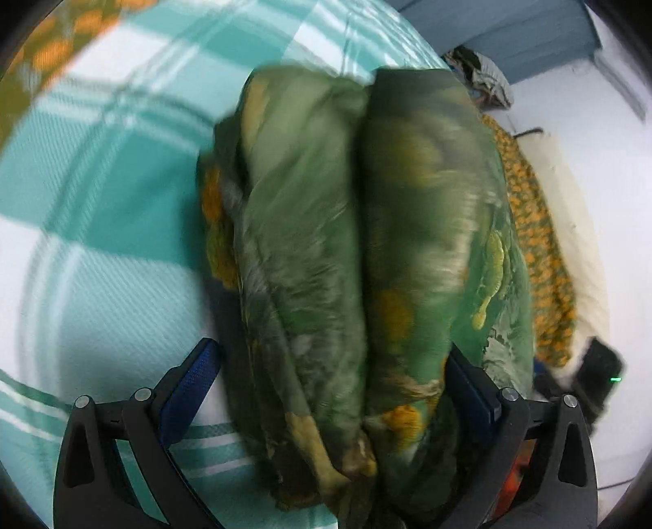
Query: Camera distance of the spot at pixel (214, 442)?
Result: 9.3 centimeters
Query: What depth does the camera see the spot at pixel (307, 378) at?
Result: 7.4 centimeters
Query: The spot at pixel (433, 392) closer than 5 centimeters to the lens? (yes/no)
Result: no
Query: Guess how far the spot at pixel (435, 298) is from the lens.
Result: 7.0 centimeters
Query: Need depth of the spot at pixel (314, 221) from the camera.
Result: 8.0 centimeters
Query: depth of the spot at pixel (294, 339)
Result: 7.6 centimeters
Query: Would you say the spot at pixel (202, 298) lies more than 20 centimeters from where the camera is? (yes/no)
Result: no
